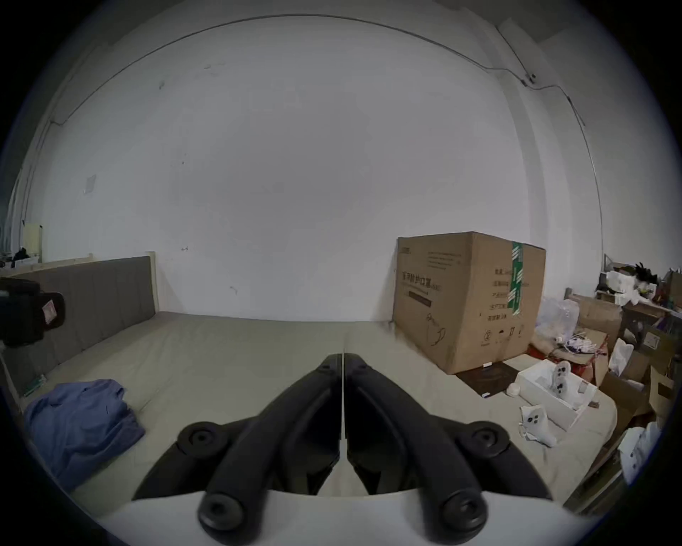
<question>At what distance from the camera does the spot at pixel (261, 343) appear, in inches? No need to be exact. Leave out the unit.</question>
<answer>31</answer>
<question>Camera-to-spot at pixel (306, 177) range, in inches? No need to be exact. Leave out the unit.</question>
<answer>40</answer>
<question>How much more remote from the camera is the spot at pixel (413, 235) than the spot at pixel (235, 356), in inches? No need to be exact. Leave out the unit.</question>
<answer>19</answer>
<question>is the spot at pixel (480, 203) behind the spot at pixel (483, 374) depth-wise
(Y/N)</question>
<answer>Y.</answer>
